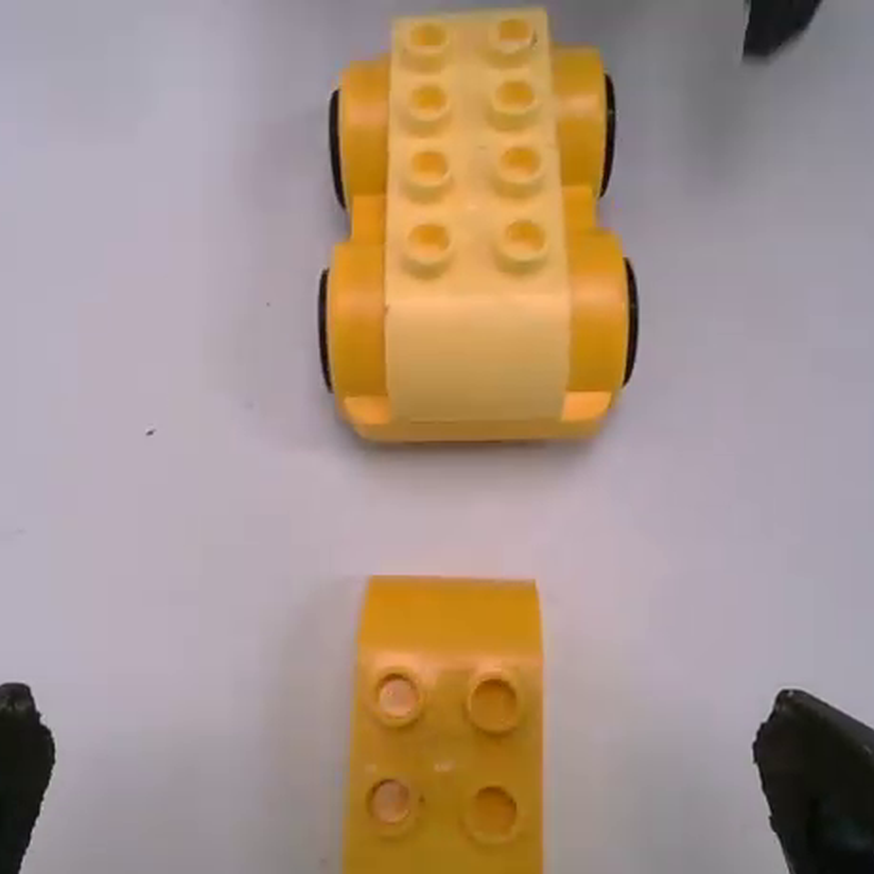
the curved orange block depth value - 4.6 inches
up-down alignment to the curved orange block, tool frame - down: 0.7 inches
the curved orange block side-to-side offset - right: 0.3 inches
